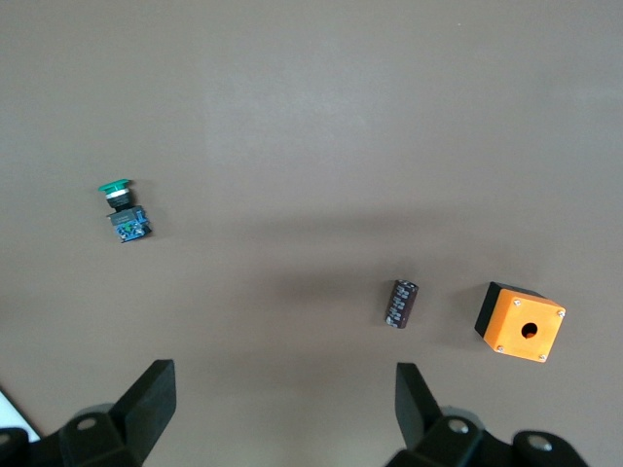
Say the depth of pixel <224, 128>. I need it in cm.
Around 49.0 cm
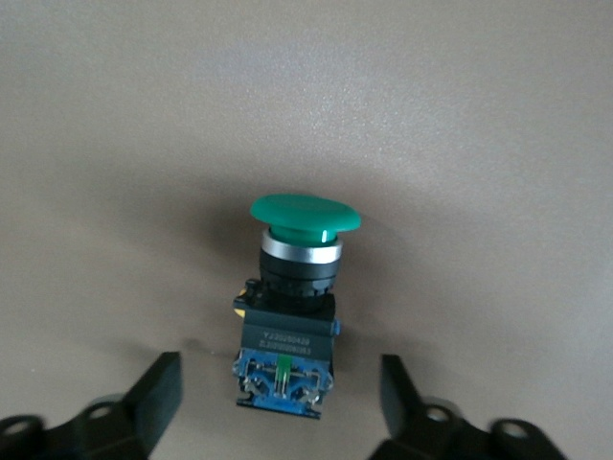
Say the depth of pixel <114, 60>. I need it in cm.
Around 14.3 cm
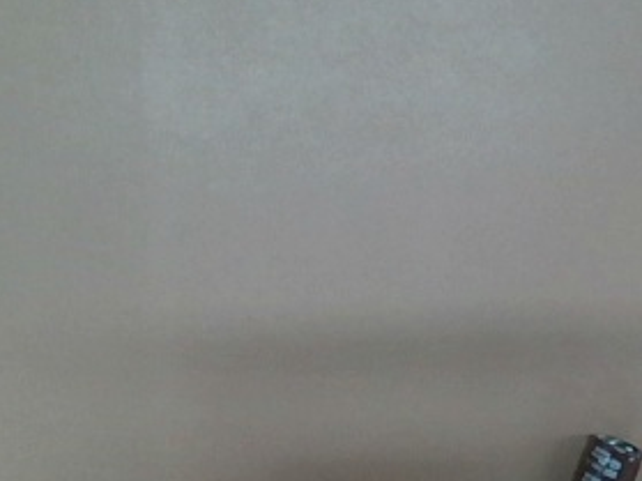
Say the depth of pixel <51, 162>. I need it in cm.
Around 50.7 cm
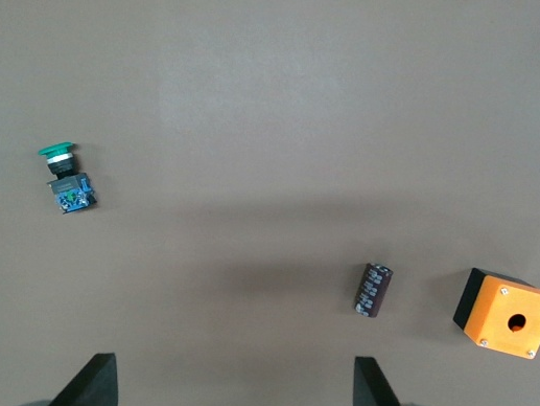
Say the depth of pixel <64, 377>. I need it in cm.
Around 53.5 cm
